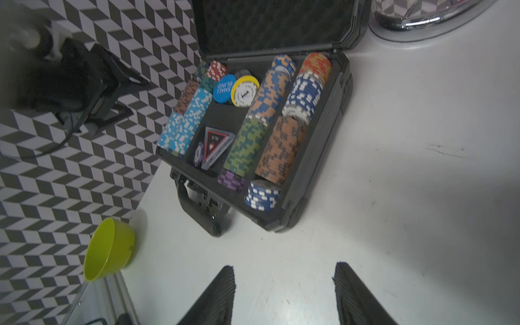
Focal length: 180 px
### how far left right up down to get on the blue disc at 223,89
Reply in plain English.
Move 0.082 m to the left and 0.058 m up to align with the blue disc at 223,89.

### How far would the fingers have to move in a straight line to touch the large dark-grey case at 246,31? Reply in plain English.
About 0.341 m straight-line.

### Can you tell me the distance from the gripper's fingers to the black handle at 204,213? Reply in plain English.
Something like 0.228 m.

### what's the forward distance to the blue disc at 223,89 from the fingertips along the tool axis
Reply in plain English.
0.284 m.

